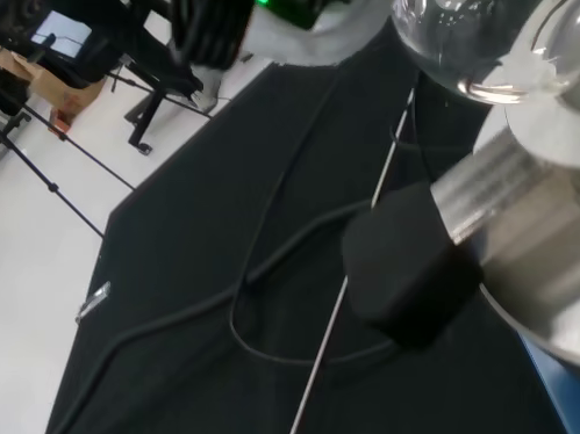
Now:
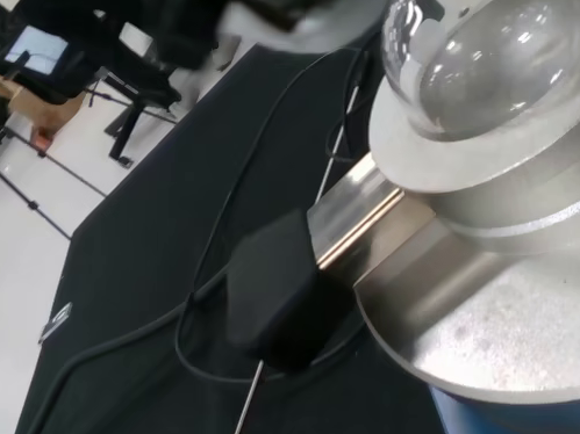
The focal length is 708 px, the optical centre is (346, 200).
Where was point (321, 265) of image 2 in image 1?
[455, 239]
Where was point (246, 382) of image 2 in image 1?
[308, 363]
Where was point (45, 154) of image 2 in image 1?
[66, 137]
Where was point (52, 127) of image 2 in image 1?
[72, 110]
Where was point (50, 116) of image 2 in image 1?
[70, 100]
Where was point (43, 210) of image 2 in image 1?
[62, 193]
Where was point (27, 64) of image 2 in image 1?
[53, 46]
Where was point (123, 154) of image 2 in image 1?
[143, 141]
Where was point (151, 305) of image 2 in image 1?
[199, 286]
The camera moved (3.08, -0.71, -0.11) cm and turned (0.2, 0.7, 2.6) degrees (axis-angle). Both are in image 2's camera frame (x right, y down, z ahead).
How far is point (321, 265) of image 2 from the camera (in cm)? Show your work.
Match in image 1: (455, 239)
Lens distortion: small
With the camera's turn undone = (455, 239) rotated by (-0.2, -0.7, -2.6) degrees = (448, 237)
Disparity in x = 448 - 321 = 127 px
Pixels from centre = 448 - 346 = 102 px
Depth = (focal length · move right - pixels from centre · move ahead) / disparity = (708 · 3.08 - 102 · (-0.11)) / 127 = (2180.64 - (-11.22)) / 127 = 2191.86 / 127 = 17.3 cm
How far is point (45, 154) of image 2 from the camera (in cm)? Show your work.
Match in image 1: (66, 137)
Lens distortion: small
With the camera's turn undone = (66, 137) rotated by (-0.2, -0.7, -2.6) degrees = (53, 152)
Disparity in x = 53 - 45 = 8 px, too small to triangulate
Depth by eye ≈ 409.0 cm
